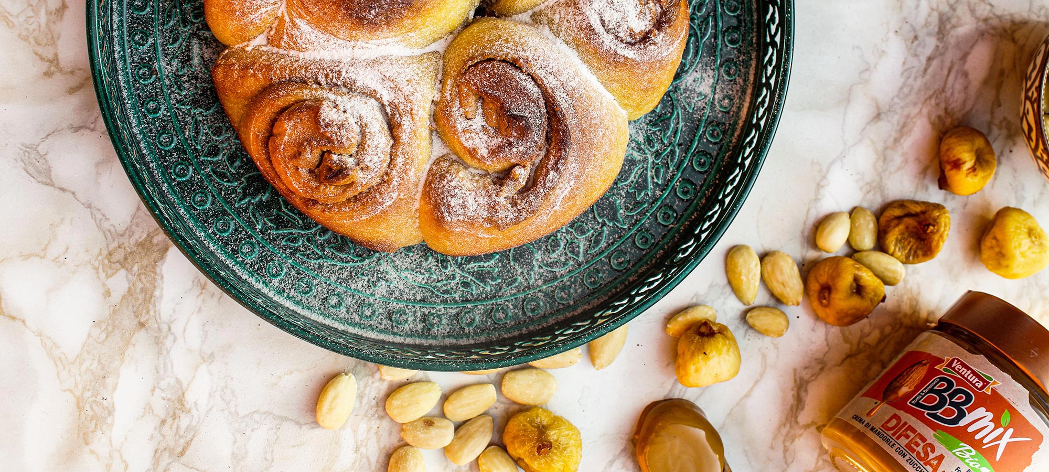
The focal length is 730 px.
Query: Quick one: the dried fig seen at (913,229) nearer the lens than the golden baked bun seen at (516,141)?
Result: No
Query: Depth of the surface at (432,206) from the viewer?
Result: Estimated at 27.5 centimeters.
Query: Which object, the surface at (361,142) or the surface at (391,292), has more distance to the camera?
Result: The surface at (391,292) is the more distant one.
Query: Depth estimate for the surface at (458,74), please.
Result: It's about 26.9 centimeters away.
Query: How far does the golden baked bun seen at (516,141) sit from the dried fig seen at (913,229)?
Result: I get 21.1 centimeters.
